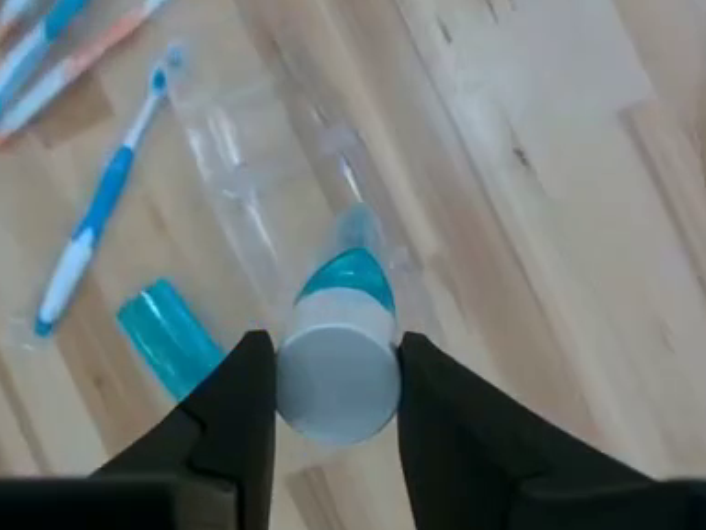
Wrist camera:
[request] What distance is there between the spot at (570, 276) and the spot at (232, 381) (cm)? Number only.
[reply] 27.8
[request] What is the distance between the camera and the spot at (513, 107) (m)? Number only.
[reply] 0.322
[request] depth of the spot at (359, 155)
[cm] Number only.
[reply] 32.2
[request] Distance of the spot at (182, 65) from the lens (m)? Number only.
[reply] 0.316
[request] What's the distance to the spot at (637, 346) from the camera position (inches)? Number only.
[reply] 13.0
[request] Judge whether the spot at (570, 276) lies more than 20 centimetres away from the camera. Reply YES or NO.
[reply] YES.
